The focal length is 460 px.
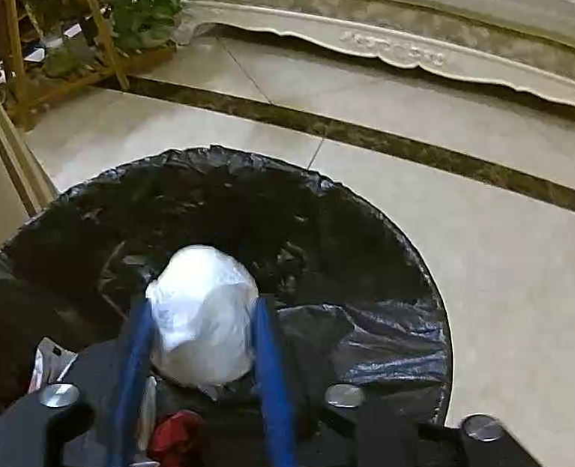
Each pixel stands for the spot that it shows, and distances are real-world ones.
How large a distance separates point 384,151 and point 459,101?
40.6 cm

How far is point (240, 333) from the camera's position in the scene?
0.112m

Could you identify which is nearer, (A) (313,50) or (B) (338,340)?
(B) (338,340)

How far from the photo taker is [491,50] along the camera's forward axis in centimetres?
124.7

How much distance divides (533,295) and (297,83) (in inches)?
37.35

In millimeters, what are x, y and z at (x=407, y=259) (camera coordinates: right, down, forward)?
(68, 15, 257)

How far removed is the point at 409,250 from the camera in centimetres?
25.7

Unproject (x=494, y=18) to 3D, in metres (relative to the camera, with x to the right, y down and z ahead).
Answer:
(0.629, -0.597, 1.146)

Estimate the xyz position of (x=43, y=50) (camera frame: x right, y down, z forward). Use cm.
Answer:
(-76.5, -58.2, 123.8)

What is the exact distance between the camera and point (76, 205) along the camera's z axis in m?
0.288

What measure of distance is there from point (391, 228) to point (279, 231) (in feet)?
0.293

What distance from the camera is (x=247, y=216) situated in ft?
1.077

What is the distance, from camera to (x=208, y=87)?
4.577 feet

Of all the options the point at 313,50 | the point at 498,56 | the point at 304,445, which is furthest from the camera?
the point at 313,50

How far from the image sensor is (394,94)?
1.401 metres

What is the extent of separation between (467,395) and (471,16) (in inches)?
40.26

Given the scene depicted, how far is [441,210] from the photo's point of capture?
42.47 inches

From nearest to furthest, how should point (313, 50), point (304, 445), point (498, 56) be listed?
point (304, 445) < point (498, 56) < point (313, 50)

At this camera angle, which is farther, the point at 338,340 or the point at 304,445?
the point at 338,340

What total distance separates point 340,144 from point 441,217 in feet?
1.126

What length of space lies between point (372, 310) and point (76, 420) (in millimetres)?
197

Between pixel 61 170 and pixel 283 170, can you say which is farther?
pixel 61 170

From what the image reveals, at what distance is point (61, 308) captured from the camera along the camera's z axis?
0.278 metres
